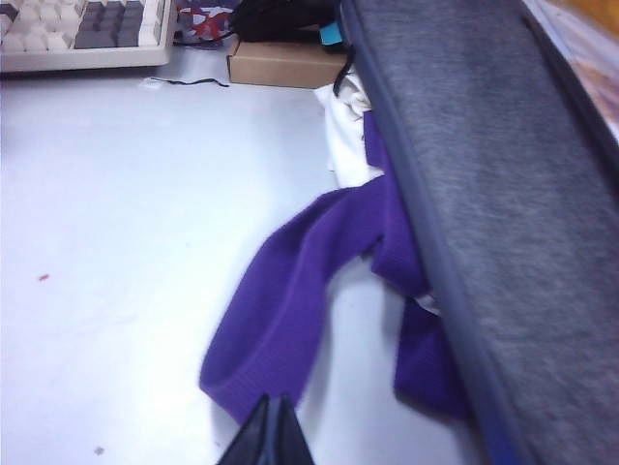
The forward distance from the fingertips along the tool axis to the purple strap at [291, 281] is 11 cm.
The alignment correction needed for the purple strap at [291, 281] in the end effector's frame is 1 cm to the left and 6 cm down.
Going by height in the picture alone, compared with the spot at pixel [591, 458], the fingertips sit higher.
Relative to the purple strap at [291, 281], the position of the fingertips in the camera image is lower.
